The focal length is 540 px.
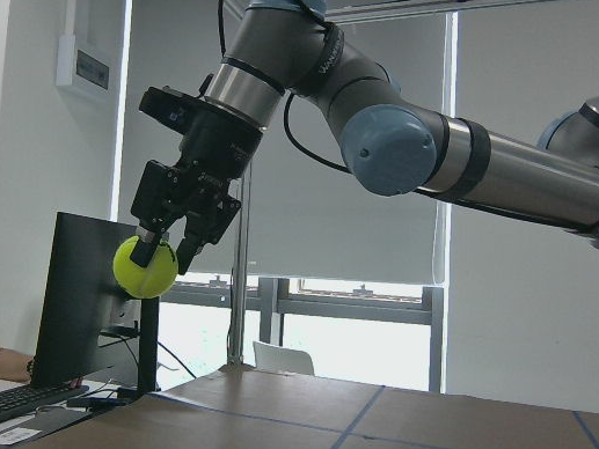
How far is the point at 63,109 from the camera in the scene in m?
2.455

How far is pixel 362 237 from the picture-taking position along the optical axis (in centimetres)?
254.7

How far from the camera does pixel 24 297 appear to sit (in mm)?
2248

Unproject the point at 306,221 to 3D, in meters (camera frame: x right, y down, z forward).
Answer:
(0.033, -0.014, 2.624)

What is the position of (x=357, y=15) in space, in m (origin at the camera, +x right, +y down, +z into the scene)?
(0.146, -0.529, 1.371)

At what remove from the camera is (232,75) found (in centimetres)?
53.1

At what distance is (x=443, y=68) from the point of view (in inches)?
98.00

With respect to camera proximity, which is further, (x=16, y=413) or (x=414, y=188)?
(x=16, y=413)

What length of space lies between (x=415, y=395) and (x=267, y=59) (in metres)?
0.901

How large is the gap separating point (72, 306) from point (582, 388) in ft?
6.599

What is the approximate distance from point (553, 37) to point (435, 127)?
2.170 meters

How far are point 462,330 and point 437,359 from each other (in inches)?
9.65

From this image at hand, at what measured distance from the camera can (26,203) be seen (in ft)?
7.361

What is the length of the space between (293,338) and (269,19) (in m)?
2.453

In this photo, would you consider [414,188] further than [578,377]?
No

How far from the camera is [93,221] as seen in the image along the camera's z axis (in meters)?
1.034

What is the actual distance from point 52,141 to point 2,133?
0.289m

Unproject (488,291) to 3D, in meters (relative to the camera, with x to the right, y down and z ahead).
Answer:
(0.797, 0.282, 2.317)

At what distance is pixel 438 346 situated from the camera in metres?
2.509

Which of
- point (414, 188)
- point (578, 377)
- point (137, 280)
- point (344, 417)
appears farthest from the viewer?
point (578, 377)

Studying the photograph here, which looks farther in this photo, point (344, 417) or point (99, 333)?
point (99, 333)

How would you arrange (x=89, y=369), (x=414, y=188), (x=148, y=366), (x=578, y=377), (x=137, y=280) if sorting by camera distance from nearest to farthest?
1. (x=414, y=188)
2. (x=137, y=280)
3. (x=89, y=369)
4. (x=148, y=366)
5. (x=578, y=377)

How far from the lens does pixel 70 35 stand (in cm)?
241.3
